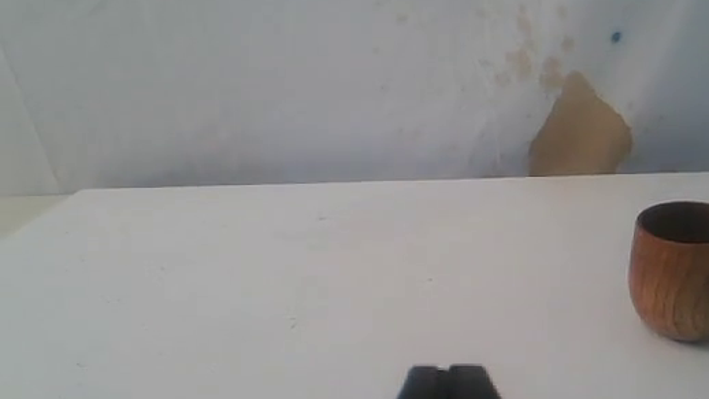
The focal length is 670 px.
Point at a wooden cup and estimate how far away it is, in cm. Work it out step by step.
Location: (689, 259)
Opposite edges: (689, 202), (689, 342)
Size in the image = 342 − 202 = 140 px
Real size ≈ 9.5 cm
Depth = focal length × real size / size in the image = 670 × 9.5 / 140 = 45.5 cm
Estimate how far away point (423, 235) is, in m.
0.645
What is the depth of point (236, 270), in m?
0.614
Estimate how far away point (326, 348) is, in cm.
48.8
